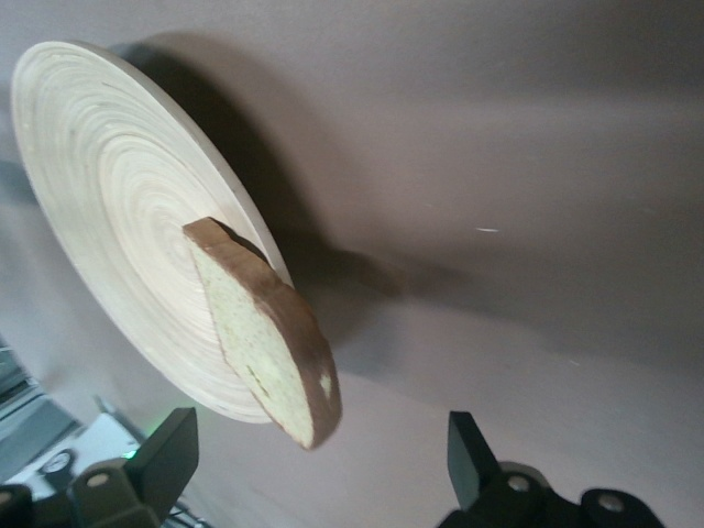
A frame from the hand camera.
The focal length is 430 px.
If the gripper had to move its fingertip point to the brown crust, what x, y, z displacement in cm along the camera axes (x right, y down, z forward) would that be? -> (-2.6, -4.3, 4.0)
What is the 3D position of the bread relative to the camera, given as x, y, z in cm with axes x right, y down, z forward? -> (-3.9, 4.0, 21.0)
